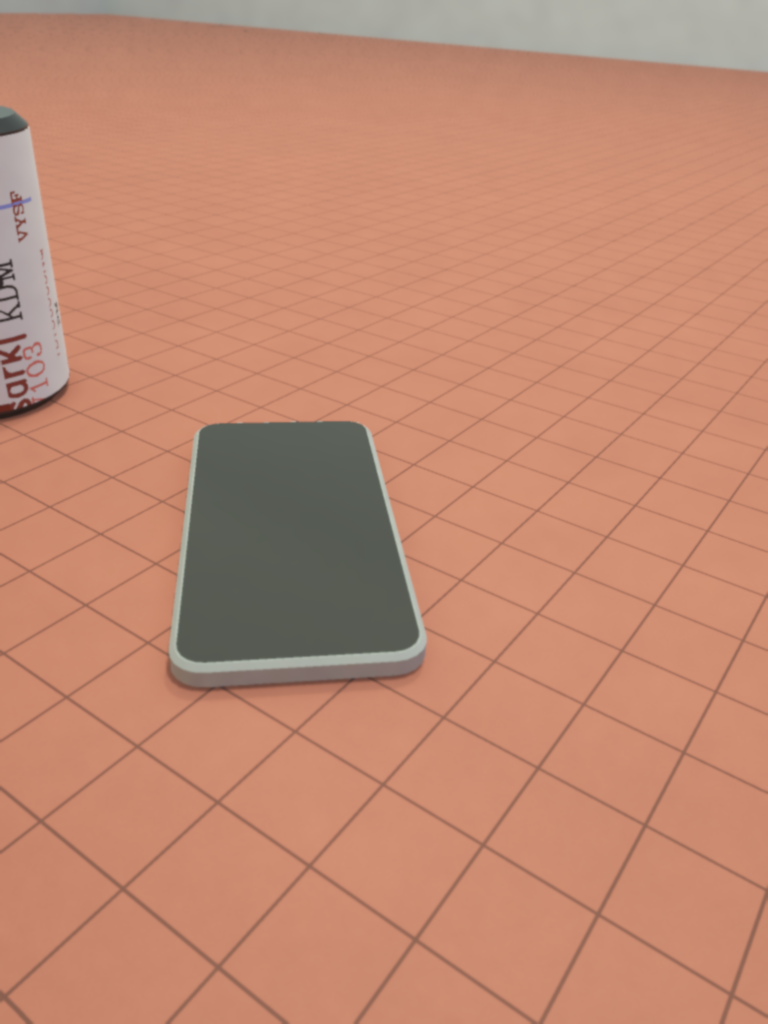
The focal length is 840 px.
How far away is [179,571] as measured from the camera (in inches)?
9.71

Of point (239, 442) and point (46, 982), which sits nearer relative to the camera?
point (46, 982)

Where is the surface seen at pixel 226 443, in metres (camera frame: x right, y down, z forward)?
(-0.059, -0.026, 0.314)

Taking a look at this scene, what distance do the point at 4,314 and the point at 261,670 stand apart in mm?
193

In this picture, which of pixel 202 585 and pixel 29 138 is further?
pixel 29 138

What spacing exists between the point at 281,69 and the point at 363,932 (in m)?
1.947

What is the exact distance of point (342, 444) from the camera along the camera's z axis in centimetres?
31.7

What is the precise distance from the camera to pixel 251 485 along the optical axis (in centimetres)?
28.8

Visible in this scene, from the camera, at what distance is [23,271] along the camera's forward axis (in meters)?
0.320

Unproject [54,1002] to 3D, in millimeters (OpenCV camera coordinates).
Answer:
(-59, 87, 149)

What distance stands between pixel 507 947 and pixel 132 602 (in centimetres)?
14.1

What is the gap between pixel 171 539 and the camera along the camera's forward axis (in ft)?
0.896

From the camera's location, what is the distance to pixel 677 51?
2.612m

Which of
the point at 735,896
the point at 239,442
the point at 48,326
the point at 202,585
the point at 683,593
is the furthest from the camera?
the point at 48,326

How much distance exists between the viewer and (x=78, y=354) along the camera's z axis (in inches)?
15.82

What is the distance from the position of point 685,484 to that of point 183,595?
195 mm

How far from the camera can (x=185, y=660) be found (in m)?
0.213
